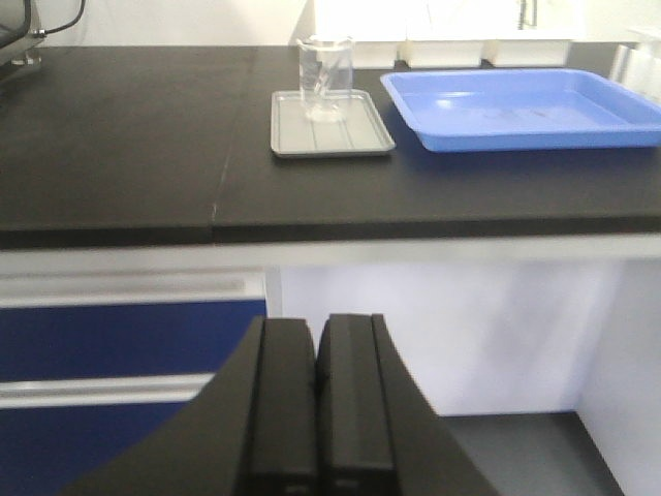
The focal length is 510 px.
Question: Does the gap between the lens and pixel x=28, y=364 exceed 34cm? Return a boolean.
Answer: True

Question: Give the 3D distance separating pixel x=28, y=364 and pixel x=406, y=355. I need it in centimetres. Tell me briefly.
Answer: Measured point to point, pixel x=28, y=364 and pixel x=406, y=355 are 68.0cm apart.

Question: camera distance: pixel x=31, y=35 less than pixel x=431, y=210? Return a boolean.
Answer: False

